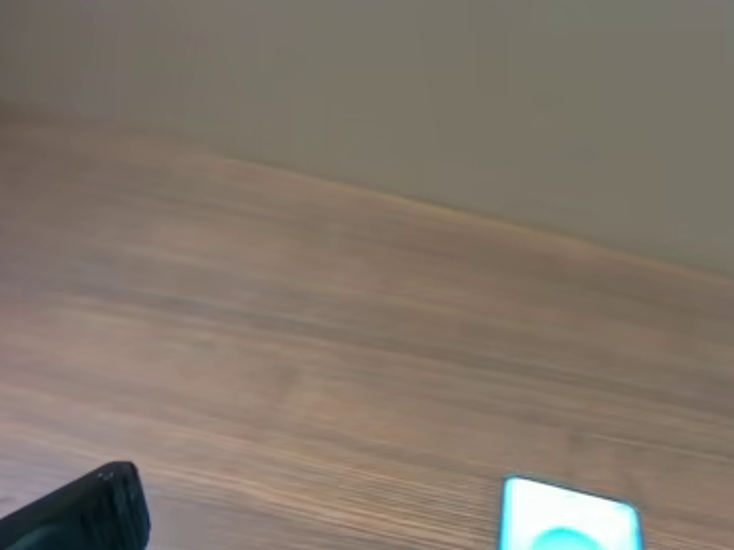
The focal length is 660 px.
In the comparison between pixel [126, 299] and pixel [136, 49], the closer to the camera is pixel [126, 299].
Seen from the camera, pixel [630, 536] lies at a depth of 31 centimetres.
The distance separating pixel [136, 49] and pixel [646, 164] is roughly 47 centimetres.
Pixel [557, 301] has a depth from the camera of 51 centimetres.
The range from the camera to pixel [450, 530] is 31 centimetres.
The distance from pixel [450, 530] to pixel [557, 301] is 25 centimetres.
The estimated distance from pixel [630, 536] to pixel [434, 97] is 41 centimetres.
The distance from the camera to pixel [434, 97] comes out to 58 centimetres.
